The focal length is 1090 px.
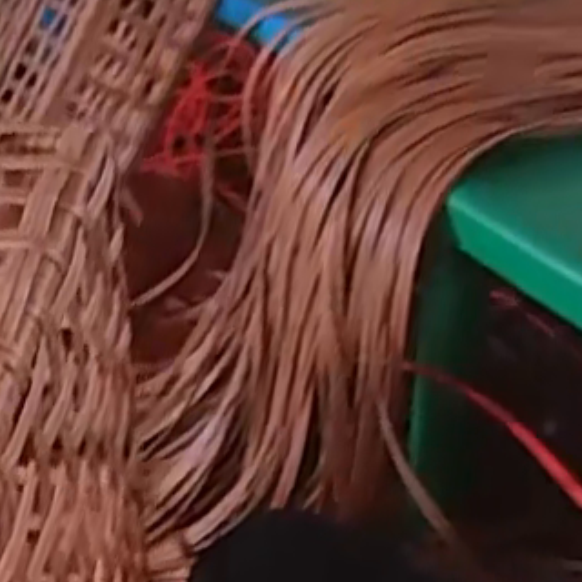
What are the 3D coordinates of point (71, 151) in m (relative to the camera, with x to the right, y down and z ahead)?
(-0.102, -0.064, 0.502)

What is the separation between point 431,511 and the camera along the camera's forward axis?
2.740 feet

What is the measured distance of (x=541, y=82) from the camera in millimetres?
894

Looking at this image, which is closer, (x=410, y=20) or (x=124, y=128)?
(x=410, y=20)

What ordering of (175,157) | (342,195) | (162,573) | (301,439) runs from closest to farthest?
(342,195) → (301,439) → (162,573) → (175,157)

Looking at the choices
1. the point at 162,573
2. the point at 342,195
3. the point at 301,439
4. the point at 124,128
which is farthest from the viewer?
the point at 124,128

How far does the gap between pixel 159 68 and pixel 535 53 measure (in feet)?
1.427

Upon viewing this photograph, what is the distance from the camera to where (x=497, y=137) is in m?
0.839

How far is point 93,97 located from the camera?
121.3 cm

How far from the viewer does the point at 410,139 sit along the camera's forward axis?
85.1cm

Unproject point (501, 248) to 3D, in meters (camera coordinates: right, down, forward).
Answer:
(0.143, -0.029, 0.741)

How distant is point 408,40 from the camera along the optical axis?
0.963 meters

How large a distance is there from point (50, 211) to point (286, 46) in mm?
624

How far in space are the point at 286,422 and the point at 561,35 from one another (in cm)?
41.5

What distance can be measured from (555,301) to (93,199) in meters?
0.349

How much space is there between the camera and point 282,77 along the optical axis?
104.4 centimetres

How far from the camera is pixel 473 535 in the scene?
1058 mm

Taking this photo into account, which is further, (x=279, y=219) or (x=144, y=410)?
(x=144, y=410)

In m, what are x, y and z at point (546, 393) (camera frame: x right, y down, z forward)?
(0.301, 0.121, 1.280)

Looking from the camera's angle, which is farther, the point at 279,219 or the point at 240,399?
the point at 240,399

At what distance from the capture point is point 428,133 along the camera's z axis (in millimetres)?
847

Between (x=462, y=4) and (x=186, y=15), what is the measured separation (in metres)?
0.316

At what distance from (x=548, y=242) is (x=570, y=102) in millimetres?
203
